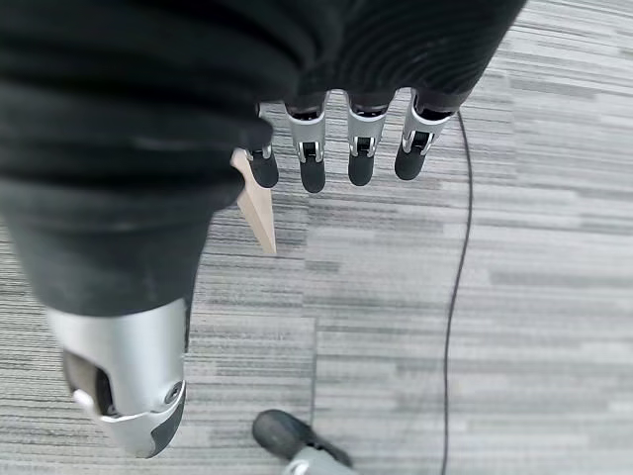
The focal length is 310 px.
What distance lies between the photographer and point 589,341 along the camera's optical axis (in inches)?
23.68

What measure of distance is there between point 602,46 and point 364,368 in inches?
38.93

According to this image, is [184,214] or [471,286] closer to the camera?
[184,214]

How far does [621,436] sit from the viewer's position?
22.31 inches

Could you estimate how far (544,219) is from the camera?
0.652m

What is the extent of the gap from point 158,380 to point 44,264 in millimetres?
42

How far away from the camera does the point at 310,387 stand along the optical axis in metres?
0.554

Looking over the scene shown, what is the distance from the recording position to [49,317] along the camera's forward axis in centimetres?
6.1

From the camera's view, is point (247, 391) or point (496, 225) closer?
point (247, 391)

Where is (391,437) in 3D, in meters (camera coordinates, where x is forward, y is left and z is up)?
(0.546, -0.157, -0.323)

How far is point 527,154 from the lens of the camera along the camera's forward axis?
0.681m

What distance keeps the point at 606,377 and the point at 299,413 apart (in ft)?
1.932

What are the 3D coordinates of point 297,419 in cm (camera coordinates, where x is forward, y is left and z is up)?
(54.3, 0.7, -28.9)

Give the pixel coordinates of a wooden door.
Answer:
(256,208)

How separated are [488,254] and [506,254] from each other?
0.039m

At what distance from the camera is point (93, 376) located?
69mm

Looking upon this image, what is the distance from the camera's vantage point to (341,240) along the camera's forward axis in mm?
613

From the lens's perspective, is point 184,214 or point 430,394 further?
point 430,394
